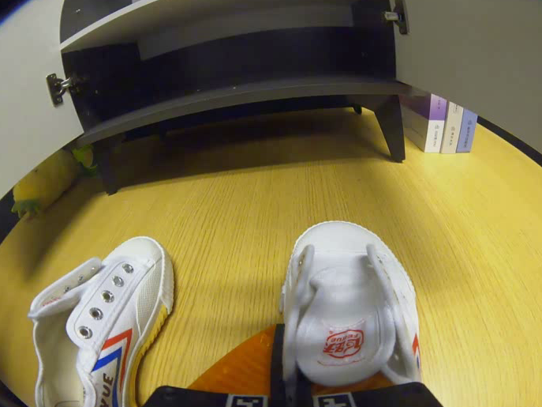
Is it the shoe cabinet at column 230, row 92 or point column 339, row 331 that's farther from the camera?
shoe cabinet at column 230, row 92
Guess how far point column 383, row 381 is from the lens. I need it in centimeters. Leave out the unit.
7.3
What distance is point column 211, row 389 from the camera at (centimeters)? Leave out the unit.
7.3
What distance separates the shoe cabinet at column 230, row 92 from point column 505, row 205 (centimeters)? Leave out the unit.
39.5
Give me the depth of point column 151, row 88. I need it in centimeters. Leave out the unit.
52.6
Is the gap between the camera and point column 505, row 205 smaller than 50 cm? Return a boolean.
true
